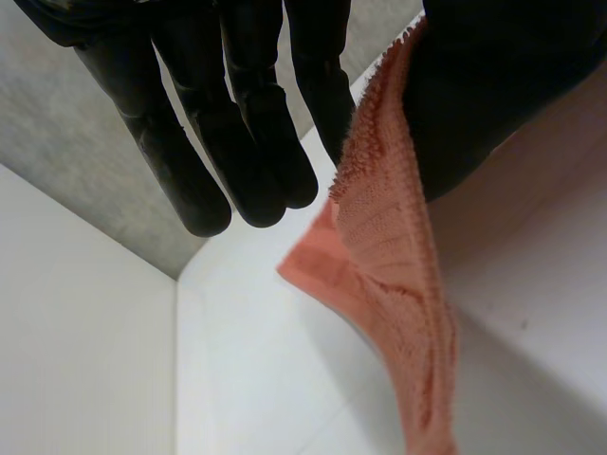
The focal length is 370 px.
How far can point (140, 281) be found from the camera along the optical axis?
0.640 metres

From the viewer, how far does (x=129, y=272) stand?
0.634 meters

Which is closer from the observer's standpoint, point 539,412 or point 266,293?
point 539,412

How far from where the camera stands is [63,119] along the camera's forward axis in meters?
0.613

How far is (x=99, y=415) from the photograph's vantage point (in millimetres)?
370

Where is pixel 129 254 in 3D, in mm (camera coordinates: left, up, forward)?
(324, -44, 687)

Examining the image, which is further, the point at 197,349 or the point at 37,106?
the point at 37,106

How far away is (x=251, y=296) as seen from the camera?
1.544ft

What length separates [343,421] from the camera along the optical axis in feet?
0.846

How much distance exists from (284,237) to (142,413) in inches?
10.54

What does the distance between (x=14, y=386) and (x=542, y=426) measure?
41.3 cm

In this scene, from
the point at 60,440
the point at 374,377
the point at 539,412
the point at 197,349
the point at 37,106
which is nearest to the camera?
the point at 539,412

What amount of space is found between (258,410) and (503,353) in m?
0.215

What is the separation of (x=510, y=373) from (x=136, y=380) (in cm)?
41.0

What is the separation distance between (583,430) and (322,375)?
0.177 m

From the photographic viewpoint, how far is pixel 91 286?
1.731ft

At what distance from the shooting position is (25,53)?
1.869 feet

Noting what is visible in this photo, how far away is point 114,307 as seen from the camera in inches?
20.76

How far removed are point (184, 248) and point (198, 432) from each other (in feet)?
1.417

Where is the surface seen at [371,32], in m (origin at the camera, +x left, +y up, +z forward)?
(-0.129, 0.384, 0.716)

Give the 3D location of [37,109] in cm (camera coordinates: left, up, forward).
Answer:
(43.3, 19.7, 59.8)

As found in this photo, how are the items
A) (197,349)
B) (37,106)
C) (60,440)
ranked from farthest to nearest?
1. (37,106)
2. (197,349)
3. (60,440)

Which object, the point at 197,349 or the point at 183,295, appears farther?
the point at 183,295
